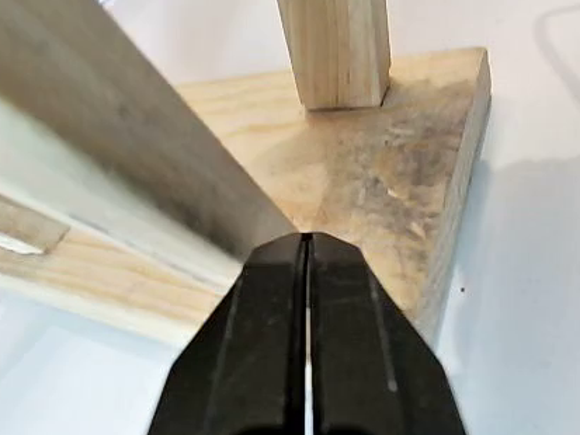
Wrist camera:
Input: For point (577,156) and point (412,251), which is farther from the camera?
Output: point (577,156)
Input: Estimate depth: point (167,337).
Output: 155mm
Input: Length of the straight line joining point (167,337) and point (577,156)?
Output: 154mm
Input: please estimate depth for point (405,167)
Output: 133mm
